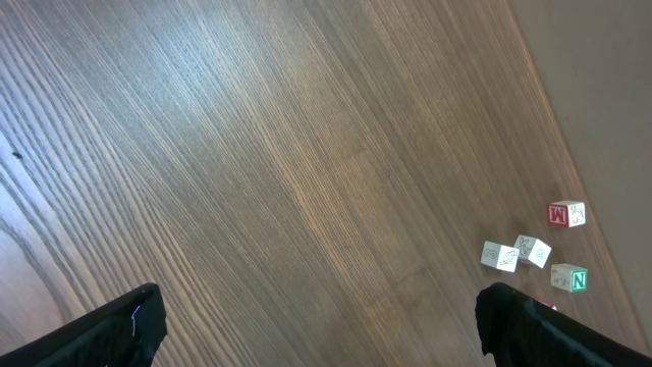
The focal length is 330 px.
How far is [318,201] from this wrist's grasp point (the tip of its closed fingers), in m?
0.274

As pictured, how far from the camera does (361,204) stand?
38.4 centimetres

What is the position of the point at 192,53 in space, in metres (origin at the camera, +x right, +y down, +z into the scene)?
(-0.136, -0.131, 0.329)

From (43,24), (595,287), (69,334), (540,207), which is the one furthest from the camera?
(595,287)

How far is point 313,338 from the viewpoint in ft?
1.211

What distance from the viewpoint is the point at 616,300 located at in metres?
0.515

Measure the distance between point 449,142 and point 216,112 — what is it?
0.922 feet

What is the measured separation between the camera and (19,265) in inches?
11.42

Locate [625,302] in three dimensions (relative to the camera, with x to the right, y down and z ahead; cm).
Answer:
(47.3, 18.7, 52.0)

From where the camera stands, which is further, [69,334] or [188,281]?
[188,281]

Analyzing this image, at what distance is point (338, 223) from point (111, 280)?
0.761 ft

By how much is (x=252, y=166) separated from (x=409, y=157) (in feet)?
0.611

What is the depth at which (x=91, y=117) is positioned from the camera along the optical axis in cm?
30.4

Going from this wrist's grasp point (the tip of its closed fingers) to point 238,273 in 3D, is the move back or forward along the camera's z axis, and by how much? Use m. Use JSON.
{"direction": "forward", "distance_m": 0.249}

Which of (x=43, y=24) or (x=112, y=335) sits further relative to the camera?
(x=43, y=24)

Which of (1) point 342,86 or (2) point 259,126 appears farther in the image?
(1) point 342,86

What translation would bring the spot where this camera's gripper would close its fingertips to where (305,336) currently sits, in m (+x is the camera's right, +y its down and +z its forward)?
(-0.024, 0.136, 0.271)

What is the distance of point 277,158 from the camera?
0.355m

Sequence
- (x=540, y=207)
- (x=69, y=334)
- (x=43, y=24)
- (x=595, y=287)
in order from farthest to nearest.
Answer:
1. (x=595, y=287)
2. (x=540, y=207)
3. (x=43, y=24)
4. (x=69, y=334)

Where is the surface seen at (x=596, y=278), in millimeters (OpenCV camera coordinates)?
(412, 144, 501)

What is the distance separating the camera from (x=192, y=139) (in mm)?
329

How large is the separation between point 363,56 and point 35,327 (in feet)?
1.380

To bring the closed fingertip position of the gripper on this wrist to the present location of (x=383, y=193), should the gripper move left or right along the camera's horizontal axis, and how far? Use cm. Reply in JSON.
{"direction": "right", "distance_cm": 6.7}

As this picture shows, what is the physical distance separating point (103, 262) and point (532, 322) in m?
0.351

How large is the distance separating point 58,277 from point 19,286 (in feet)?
0.095

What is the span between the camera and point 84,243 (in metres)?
0.304

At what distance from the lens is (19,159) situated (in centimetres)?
28.9
